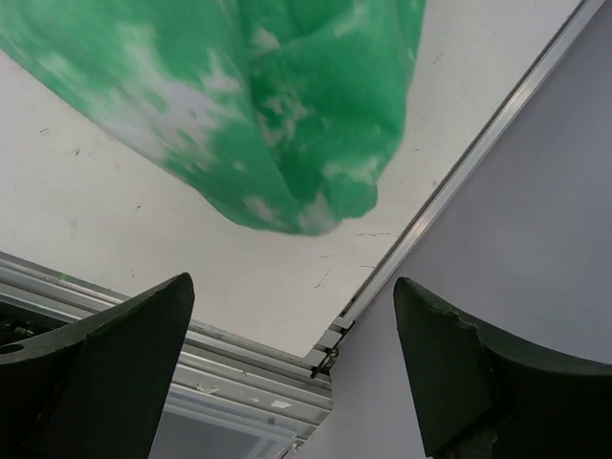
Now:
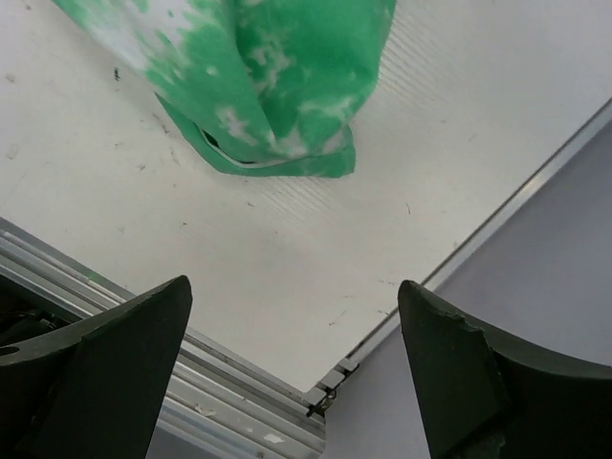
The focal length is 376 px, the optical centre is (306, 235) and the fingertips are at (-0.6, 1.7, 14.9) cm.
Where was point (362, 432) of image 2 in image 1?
[366, 388]
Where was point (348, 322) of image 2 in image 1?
[334, 282]
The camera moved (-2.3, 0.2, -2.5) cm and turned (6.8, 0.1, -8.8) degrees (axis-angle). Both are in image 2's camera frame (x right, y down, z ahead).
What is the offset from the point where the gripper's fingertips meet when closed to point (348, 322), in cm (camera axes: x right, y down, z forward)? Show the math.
Match in image 1: (334, 282)
Lens distortion: small
With the camera's turn undone = (334, 282) rotated by (-6.8, -0.1, 8.8) degrees = (323, 332)
Disparity in x = 323 - 348 = -25 px
Pixels from centre = 323 - 306 = 17 px
Depth = (focal length * move right - pixels from centre * move ahead) / disparity = (376 * (-2.3) - 17 * (-2.5)) / (-25) = (-864.8 - (-42.5)) / (-25) = -822.3 / (-25) = 32.9 cm
Right of the camera = (x - centre x) * depth / focal length = (348 - 306) * 32.9 / 376 = 3.7 cm
Down from the camera = (y - centre y) * depth / focal length = (322 - 235) * 32.9 / 376 = 7.6 cm
Offset = (right, down, depth) - fingertips = (3.7, 7.6, 32.9) - (-0.6, 1.7, 14.9) = (4.3, 5.9, 18.0) cm
If I closed now, would that point be between the fingertips? no
